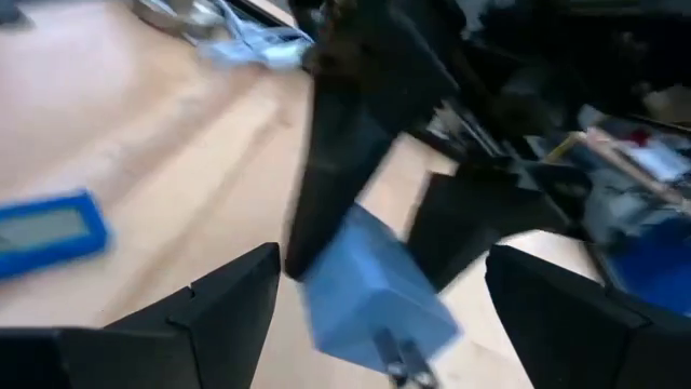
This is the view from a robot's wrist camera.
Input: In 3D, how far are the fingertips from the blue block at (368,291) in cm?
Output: Close to 1.9cm.
